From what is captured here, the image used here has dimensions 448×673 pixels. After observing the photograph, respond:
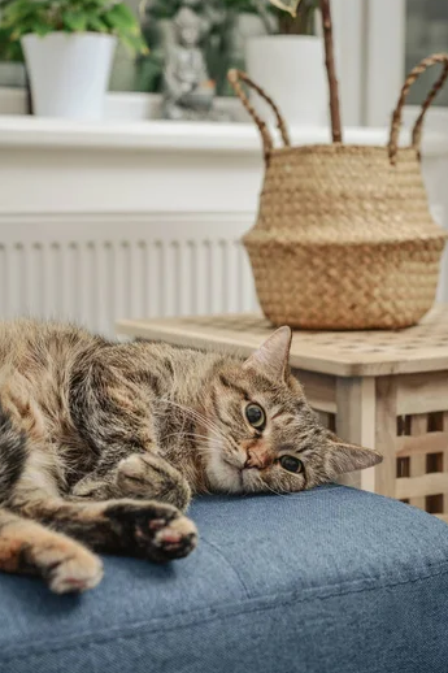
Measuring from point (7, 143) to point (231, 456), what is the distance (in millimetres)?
1187

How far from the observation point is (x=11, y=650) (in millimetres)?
902

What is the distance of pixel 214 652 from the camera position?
99 cm

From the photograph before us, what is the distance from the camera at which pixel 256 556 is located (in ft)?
3.52

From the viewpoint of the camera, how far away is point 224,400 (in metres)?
1.33

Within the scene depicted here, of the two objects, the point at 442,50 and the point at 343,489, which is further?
the point at 442,50

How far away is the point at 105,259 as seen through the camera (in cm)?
238

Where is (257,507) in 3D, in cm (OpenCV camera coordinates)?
(4, 19, 123)

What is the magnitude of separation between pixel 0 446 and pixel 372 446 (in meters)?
0.53

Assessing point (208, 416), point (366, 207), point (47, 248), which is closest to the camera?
point (208, 416)

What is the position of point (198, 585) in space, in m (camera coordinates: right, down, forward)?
(-0.02, 0.23, 1.01)

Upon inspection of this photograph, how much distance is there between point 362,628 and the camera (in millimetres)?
1083

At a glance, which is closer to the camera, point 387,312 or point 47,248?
point 387,312

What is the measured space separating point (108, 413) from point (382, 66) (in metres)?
1.87

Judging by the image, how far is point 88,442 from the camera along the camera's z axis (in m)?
1.28

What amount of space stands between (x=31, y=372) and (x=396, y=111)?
789 millimetres

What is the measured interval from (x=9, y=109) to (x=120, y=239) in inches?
16.0

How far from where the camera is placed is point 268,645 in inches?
40.3

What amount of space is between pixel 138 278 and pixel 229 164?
1.20 ft

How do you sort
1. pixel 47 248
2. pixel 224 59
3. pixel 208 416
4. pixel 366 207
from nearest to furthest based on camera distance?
pixel 208 416
pixel 366 207
pixel 47 248
pixel 224 59

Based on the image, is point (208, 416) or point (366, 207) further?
point (366, 207)

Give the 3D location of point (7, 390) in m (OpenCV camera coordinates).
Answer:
(-0.25, 0.06, 1.27)

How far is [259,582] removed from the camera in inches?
41.0
